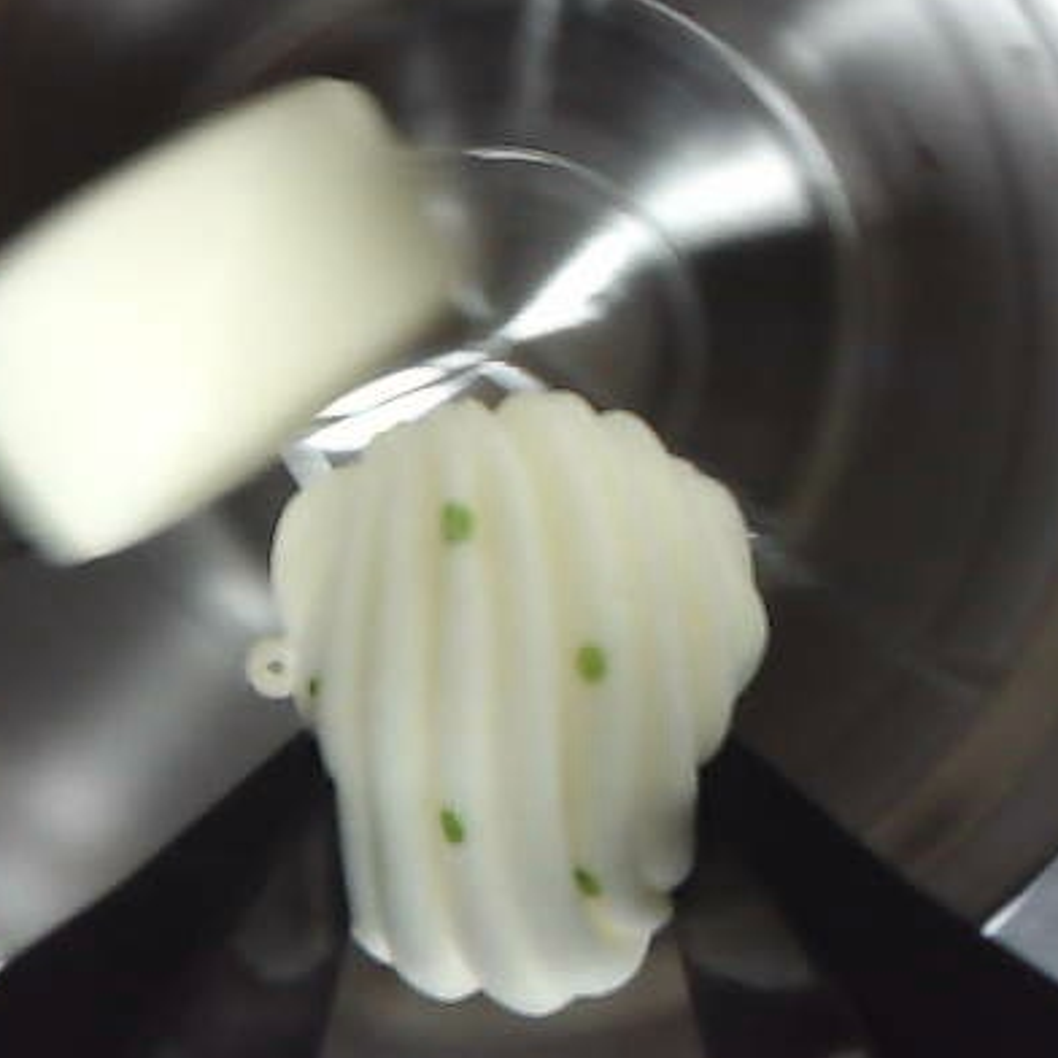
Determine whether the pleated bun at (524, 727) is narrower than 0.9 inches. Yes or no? No.
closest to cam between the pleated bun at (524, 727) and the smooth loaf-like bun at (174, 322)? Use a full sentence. In the depth comparison of the pleated bun at (524, 727) and the smooth loaf-like bun at (174, 322), the closer one is the pleated bun.
